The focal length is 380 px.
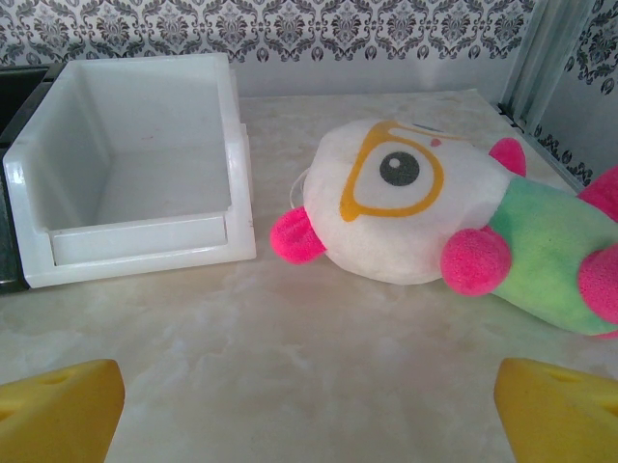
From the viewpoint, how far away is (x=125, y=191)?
0.968ft

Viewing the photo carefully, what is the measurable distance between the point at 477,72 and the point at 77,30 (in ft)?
1.435

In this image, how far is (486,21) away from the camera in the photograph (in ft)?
1.335

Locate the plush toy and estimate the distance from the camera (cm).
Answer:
[415,207], 18.7 cm

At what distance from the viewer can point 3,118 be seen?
0.956ft

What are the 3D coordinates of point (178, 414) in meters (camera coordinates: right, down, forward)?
(-0.062, 0.085, 0.178)

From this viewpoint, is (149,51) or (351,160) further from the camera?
(149,51)

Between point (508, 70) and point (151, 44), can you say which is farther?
point (508, 70)

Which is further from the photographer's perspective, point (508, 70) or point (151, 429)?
point (508, 70)

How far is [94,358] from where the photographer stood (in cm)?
19.8

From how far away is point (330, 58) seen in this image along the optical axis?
0.421 metres

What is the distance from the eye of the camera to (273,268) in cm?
24.5

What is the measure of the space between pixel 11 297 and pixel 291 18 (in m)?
0.348

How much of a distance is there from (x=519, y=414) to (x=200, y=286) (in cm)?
18.7

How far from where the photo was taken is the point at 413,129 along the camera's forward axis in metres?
0.218

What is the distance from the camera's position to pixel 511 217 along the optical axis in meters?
0.186

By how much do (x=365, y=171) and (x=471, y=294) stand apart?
8.1cm

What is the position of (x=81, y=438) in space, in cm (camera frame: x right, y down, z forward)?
(-4.7, 4.2, 7.7)
